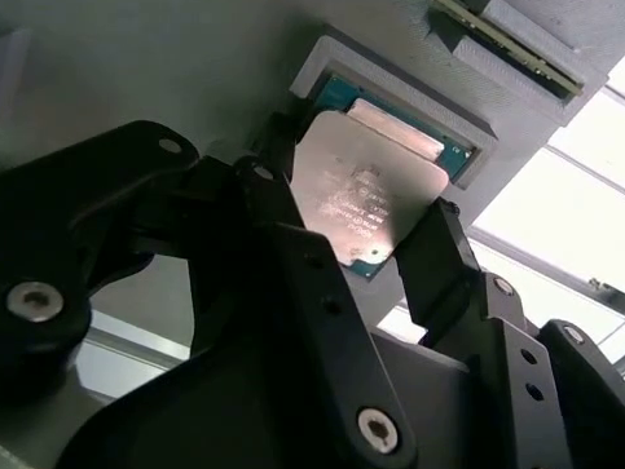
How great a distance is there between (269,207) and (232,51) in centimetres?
6.0

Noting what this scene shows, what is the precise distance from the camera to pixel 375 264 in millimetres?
158

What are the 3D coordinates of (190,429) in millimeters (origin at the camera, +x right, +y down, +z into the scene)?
(-14, 23, 62)

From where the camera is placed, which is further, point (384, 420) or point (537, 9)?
point (537, 9)

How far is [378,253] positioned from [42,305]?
0.11 metres

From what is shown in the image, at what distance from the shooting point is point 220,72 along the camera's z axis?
14.1 centimetres

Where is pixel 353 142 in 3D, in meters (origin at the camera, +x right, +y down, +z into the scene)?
(0.011, -0.024, 0.134)

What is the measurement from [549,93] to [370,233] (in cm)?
6.0

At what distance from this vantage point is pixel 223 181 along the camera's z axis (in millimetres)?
111

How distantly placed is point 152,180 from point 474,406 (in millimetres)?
69

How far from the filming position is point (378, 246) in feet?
0.50

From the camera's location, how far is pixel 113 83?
143 mm

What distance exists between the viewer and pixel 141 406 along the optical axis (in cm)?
6.2

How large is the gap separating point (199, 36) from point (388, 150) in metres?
0.06

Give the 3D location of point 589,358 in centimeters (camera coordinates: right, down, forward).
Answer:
(5.7, 2.5, 10.4)

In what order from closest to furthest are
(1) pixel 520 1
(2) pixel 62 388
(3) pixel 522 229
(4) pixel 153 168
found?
(2) pixel 62 388 < (4) pixel 153 168 < (1) pixel 520 1 < (3) pixel 522 229

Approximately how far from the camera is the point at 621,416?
0.09 meters

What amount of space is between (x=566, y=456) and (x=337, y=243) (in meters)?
0.09

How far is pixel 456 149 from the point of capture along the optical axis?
0.14 metres

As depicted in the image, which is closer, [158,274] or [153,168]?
[153,168]

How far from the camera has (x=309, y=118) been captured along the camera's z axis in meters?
0.13

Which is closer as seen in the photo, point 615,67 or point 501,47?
point 501,47

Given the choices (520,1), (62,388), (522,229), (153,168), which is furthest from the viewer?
(522,229)
